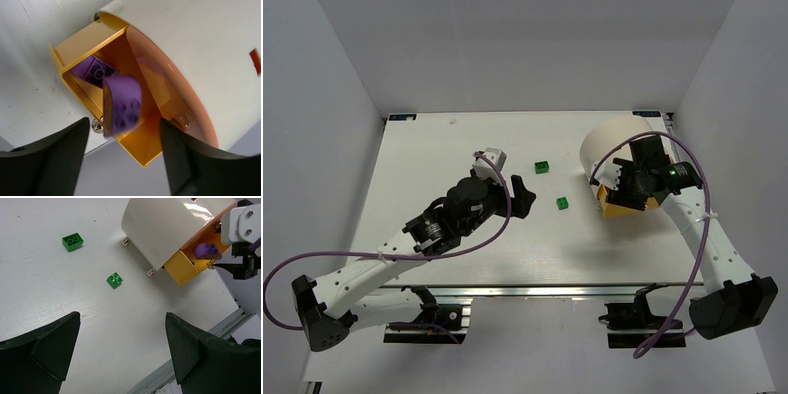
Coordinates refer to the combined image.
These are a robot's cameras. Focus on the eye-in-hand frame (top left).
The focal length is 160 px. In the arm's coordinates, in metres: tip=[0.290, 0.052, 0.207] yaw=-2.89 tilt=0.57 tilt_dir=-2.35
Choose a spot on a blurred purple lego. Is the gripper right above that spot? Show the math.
Blurred purple lego: pixel (122, 104)
Where the gripper would land: (124, 118)
Gap right in the picture: about -0.004 m
Gap up in the picture: about 0.022 m
Picture right, in the arm's axes = (cos(yaw), sin(yaw)) = (cos(-2.89), sin(-2.89)) = (-0.969, -0.249)
Picture up, in the arm's axes = (-sin(yaw), cos(yaw)) = (0.249, -0.969)
Move = gap right * picture right + gap up * picture up = -0.004 * (-0.969, -0.249) + 0.022 * (0.249, -0.969) = (0.009, -0.020) m
New position = tip + move = (0.290, 0.052) + (0.009, -0.020) = (0.299, 0.032) m
Distance to move = sqrt(0.009^2 + (-0.020)^2) = 0.022 m
Lined up (within 0.02 m)? 0.022 >= 0.02, so no
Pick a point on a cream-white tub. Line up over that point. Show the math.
Cream-white tub: pixel (196, 41)
Where the gripper would land: (124, 118)
Gap right in the picture: about 0.054 m
Gap up in the picture: about 0.068 m
Picture right, in the arm's axes = (cos(yaw), sin(yaw)) = (cos(-2.89), sin(-2.89)) = (-0.969, -0.249)
Picture up, in the arm's axes = (-sin(yaw), cos(yaw)) = (0.249, -0.969)
Move = gap right * picture right + gap up * picture up = 0.054 * (-0.969, -0.249) + 0.068 * (0.249, -0.969) = (-0.035, -0.079) m
New position = tip + move = (0.290, 0.052) + (-0.035, -0.079) = (0.255, -0.027) m
Distance to move = sqrt((-0.035)^2 + (-0.079)^2) = 0.086 m
Lined up to begin with (within 0.02 m)? 0.086 >= 0.02, so no
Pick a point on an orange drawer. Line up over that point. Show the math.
Orange drawer: pixel (81, 44)
Where the gripper would land: (124, 118)
Gap right in the picture: about -0.018 m
Gap up in the picture: about 0.058 m
Picture right, in the arm's axes = (cos(yaw), sin(yaw)) = (cos(-2.89), sin(-2.89)) = (-0.969, -0.249)
Picture up, in the arm's axes = (-sin(yaw), cos(yaw)) = (0.249, -0.969)
Move = gap right * picture right + gap up * picture up = -0.018 * (-0.969, -0.249) + 0.058 * (0.249, -0.969) = (0.032, -0.052) m
New position = tip + move = (0.290, 0.052) + (0.032, -0.052) = (0.322, 0.000) m
Distance to move = sqrt(0.032^2 + (-0.052)^2) = 0.061 m
Lined up to begin with (within 0.02 m)? 0.061 >= 0.02, so no
